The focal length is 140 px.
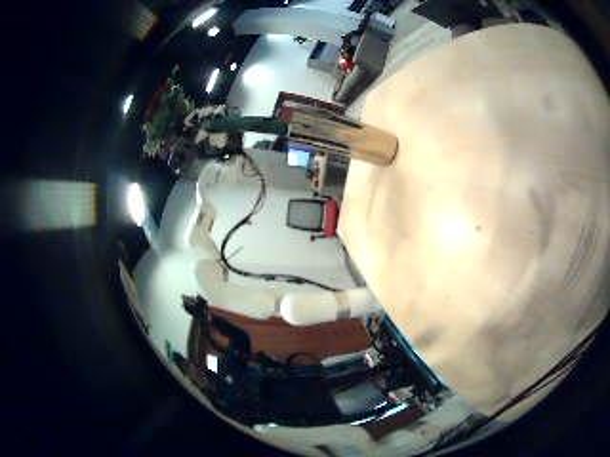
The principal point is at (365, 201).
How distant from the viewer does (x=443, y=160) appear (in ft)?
0.826

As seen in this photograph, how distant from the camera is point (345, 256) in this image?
84.43 inches

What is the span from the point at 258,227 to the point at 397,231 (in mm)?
2196

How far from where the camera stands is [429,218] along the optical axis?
268mm

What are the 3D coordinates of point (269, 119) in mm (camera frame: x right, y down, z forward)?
(-218, -186, 256)

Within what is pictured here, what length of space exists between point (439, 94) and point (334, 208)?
1626 millimetres

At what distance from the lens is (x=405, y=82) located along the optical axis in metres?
0.368

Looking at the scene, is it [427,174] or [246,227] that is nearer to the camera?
[427,174]

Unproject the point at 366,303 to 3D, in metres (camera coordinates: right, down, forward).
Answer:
(0.003, 0.323, 0.391)

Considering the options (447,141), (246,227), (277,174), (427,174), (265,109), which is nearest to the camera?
(447,141)

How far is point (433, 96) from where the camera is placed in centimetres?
27.2

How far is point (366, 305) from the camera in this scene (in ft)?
1.270

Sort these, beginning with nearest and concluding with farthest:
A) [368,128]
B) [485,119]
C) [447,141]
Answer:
[485,119]
[447,141]
[368,128]

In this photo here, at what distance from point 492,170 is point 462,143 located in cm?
7.7

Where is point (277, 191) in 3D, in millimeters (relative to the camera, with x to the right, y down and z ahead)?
(-1471, -164, 2142)

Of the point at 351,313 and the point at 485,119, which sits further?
the point at 351,313

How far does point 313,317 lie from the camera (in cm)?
31.8

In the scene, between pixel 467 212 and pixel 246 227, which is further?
pixel 246 227

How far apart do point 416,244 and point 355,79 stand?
8.967ft

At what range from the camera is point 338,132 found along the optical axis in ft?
1.009

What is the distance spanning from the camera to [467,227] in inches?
7.79

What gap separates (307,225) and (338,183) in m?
0.933

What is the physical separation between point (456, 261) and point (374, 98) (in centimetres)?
66.4
